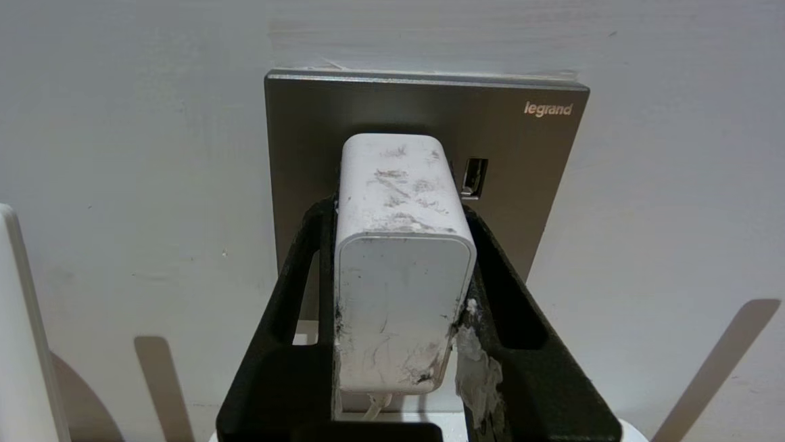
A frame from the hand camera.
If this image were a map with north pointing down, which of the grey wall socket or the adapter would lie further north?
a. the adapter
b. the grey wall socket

a

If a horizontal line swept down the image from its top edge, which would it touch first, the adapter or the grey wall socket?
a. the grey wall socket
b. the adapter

a

